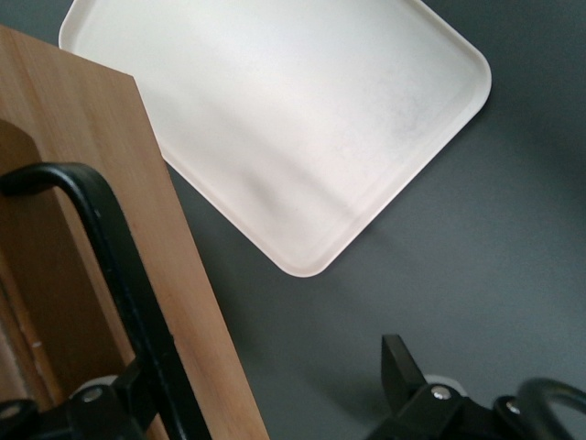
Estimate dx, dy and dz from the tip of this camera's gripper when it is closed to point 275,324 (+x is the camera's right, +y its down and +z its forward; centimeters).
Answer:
(-1.5, 6.4, 24.2)

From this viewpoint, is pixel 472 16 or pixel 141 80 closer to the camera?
pixel 472 16

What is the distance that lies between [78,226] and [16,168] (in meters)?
0.030

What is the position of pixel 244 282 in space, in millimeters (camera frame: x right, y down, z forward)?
(-59, 70, 395)

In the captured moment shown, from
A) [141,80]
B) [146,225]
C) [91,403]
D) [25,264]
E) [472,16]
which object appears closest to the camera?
[91,403]

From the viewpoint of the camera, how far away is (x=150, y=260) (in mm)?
179

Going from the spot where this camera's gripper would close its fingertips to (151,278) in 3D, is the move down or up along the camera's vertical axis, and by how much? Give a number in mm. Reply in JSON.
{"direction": "up", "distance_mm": 24}

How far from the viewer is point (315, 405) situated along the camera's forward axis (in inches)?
15.96

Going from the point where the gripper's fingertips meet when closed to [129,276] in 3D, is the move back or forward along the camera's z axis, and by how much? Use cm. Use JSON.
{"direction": "back", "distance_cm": 4.1}

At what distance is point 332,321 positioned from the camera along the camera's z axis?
0.380m

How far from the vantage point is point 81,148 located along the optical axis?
159 mm

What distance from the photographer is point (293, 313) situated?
0.389 meters

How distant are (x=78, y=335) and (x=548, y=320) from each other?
0.382m

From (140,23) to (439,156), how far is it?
1.084 ft

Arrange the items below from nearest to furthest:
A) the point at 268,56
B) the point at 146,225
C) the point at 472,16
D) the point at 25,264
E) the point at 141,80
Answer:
the point at 25,264
the point at 146,225
the point at 472,16
the point at 268,56
the point at 141,80

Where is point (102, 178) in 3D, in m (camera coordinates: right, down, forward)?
(-0.068, -0.015, 0.122)

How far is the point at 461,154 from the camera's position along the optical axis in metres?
0.321

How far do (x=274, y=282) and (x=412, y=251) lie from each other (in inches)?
5.87

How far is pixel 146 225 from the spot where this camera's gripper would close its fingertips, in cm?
9.0

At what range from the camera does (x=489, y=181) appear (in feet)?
1.050

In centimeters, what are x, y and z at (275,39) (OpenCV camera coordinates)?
(-2.1, -17.3, 33.6)

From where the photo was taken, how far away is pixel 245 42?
0.343 meters

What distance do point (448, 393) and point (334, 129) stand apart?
0.280 m

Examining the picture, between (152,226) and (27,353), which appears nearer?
(27,353)

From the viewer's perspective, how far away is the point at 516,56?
11.69 inches

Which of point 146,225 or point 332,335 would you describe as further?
point 332,335

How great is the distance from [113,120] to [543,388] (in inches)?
16.85
